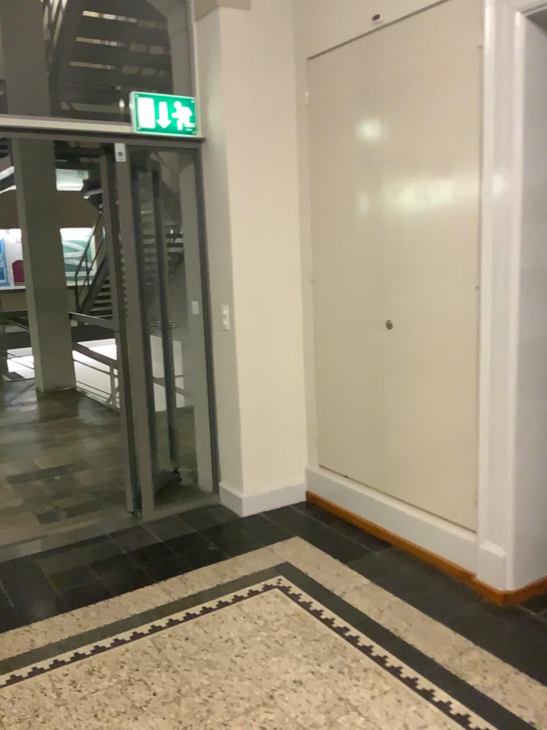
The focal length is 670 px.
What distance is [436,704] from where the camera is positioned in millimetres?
2275

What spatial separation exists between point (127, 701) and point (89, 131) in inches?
104

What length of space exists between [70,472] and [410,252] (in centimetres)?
293

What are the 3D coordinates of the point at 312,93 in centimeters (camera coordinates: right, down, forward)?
(21, -147, 362)

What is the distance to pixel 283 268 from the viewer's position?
12.7 ft

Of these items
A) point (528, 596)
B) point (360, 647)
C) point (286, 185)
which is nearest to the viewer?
point (360, 647)

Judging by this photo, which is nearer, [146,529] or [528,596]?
[528,596]

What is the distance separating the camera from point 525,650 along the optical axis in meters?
2.55

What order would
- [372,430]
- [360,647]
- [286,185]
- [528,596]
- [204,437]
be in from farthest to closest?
[204,437]
[286,185]
[372,430]
[528,596]
[360,647]

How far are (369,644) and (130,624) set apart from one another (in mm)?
973

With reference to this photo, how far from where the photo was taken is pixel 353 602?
9.57 feet

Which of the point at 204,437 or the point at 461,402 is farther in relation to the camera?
the point at 204,437

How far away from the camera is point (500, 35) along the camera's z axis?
2.53 metres

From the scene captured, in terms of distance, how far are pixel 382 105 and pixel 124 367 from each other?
2.09 metres

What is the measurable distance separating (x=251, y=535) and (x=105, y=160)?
2.20m

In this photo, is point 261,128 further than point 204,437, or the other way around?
point 204,437

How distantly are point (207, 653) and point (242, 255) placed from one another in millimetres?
2014

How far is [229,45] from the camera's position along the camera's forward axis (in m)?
3.54

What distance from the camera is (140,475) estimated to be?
3916mm

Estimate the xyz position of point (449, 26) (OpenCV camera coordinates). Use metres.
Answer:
(0.74, -1.42, 2.80)

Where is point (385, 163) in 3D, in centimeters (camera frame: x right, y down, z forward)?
(54, -96, 320)

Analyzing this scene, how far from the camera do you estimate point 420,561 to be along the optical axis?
3233mm

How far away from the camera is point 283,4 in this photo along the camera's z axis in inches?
142
